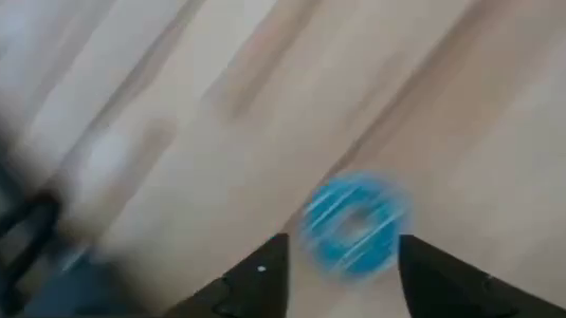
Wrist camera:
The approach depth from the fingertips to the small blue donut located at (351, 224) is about 46 mm.
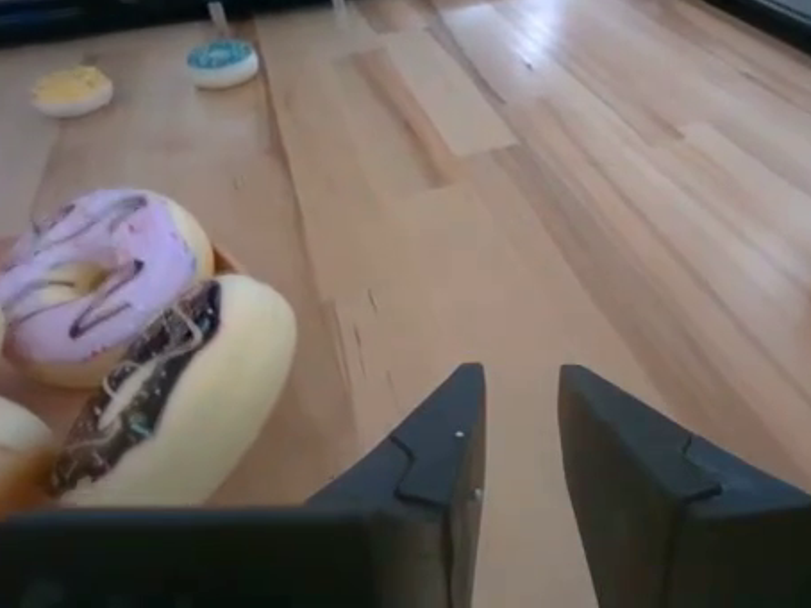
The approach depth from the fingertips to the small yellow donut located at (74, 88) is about 313 mm.
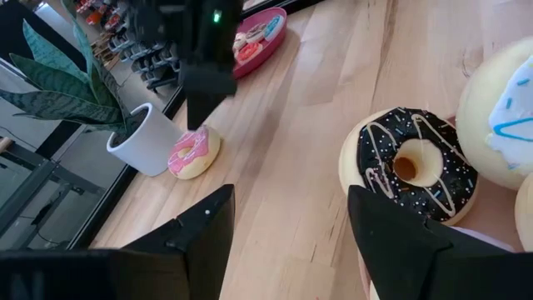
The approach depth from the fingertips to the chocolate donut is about 64 mm.
